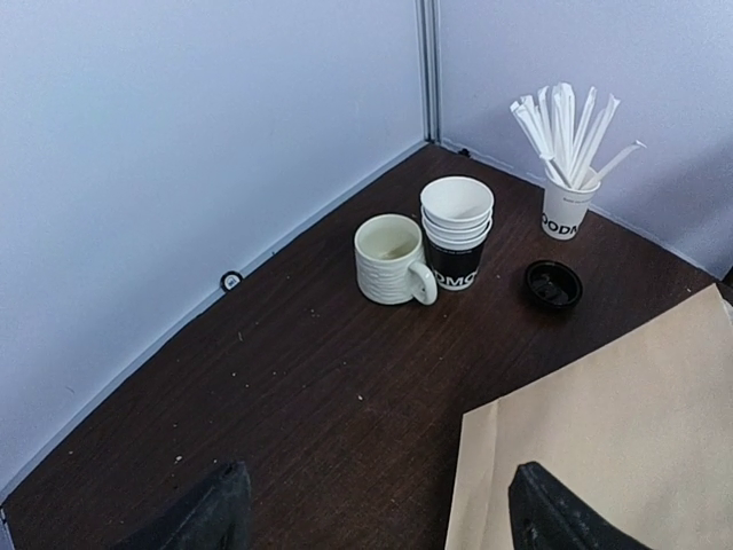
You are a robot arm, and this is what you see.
Estimate how much forward motion is left before the fingertips come level with the white ceramic mug located at (393, 274).
[1] 72 cm
[2] 39 cm
[2]
Should the end effector go left or right so it's aligned with the white ceramic mug located at (393, 274)?
[1] right
[2] left
[1]
